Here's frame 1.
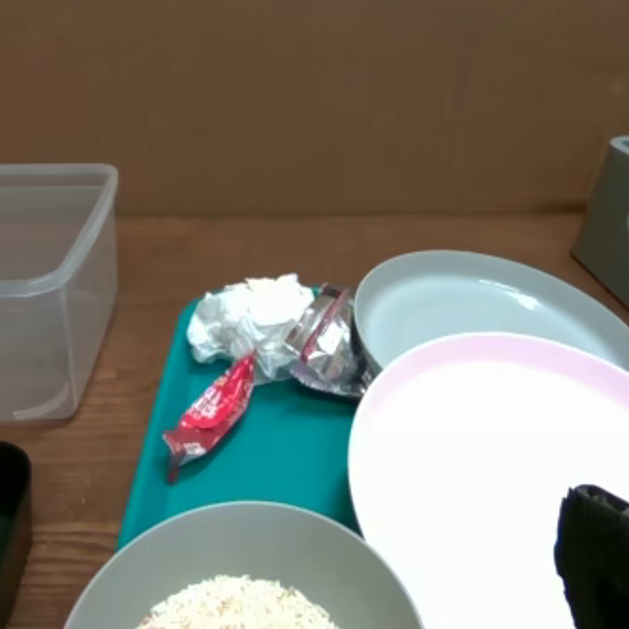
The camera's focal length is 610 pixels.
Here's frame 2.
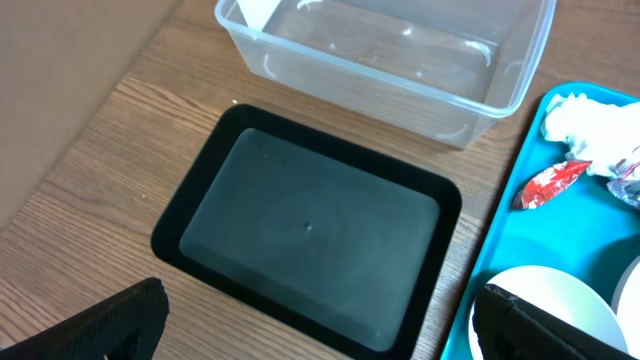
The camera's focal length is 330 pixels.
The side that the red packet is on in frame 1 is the left.
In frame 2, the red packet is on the right.
